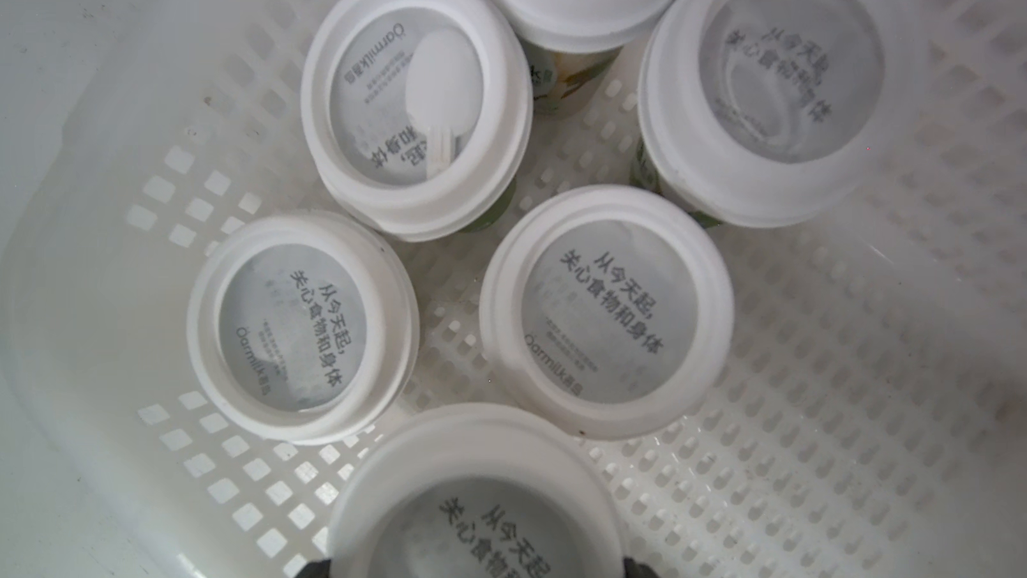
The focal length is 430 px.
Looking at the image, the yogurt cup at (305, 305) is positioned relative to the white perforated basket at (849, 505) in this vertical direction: up.
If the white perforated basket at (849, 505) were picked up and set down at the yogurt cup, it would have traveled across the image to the left.
